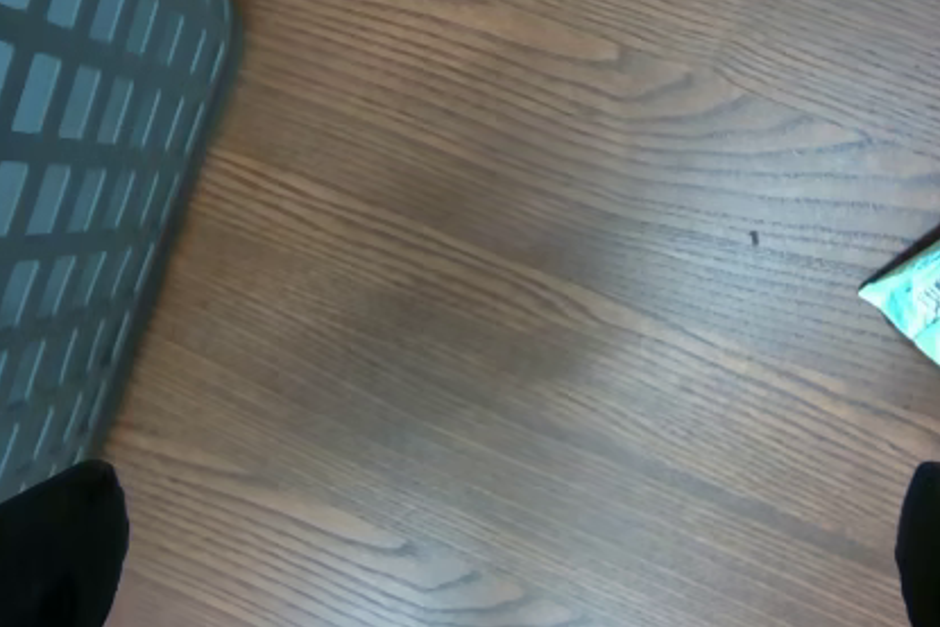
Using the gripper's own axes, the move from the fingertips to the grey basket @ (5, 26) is 14.7 centimetres left, 3.5 centimetres up and 15.3 centimetres forward.
